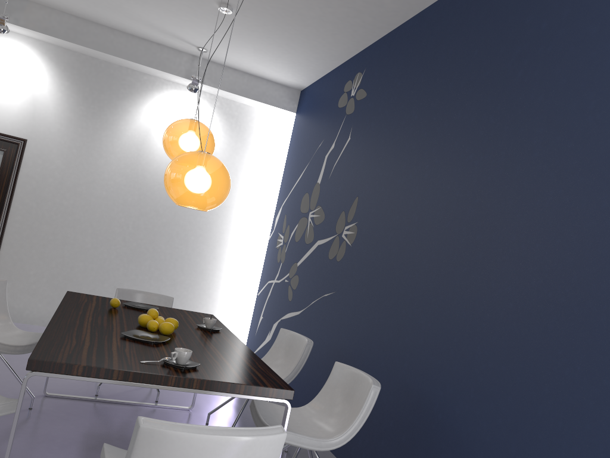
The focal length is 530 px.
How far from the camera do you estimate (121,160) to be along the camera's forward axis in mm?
6375

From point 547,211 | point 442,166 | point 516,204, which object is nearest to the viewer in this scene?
point 547,211

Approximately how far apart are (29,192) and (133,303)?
296 cm

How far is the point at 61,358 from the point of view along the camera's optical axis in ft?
7.07

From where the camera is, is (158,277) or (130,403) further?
(158,277)

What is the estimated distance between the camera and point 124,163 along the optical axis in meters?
6.39

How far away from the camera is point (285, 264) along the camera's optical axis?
19.4 ft

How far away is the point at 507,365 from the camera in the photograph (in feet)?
8.40

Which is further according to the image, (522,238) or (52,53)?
(52,53)

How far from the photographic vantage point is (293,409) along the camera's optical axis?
3190 mm

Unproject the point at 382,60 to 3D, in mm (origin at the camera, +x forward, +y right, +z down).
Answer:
(4677, 688, -1490)

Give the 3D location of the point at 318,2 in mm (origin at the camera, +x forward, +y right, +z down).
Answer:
(4403, 112, -1889)

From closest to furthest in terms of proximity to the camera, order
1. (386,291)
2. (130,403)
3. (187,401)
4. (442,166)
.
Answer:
(442,166) < (386,291) < (130,403) < (187,401)

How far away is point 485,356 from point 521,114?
1.30 m

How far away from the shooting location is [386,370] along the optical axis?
11.6ft

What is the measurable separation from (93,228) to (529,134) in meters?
5.12

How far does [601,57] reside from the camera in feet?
7.99

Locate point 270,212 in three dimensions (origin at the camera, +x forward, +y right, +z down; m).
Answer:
(7.04, -0.46, -0.23)

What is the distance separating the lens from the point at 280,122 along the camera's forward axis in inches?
278

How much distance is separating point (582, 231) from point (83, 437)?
3.09 metres

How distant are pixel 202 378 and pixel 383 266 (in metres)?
1.92

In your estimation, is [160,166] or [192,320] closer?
[192,320]

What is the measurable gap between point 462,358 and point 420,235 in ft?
3.02
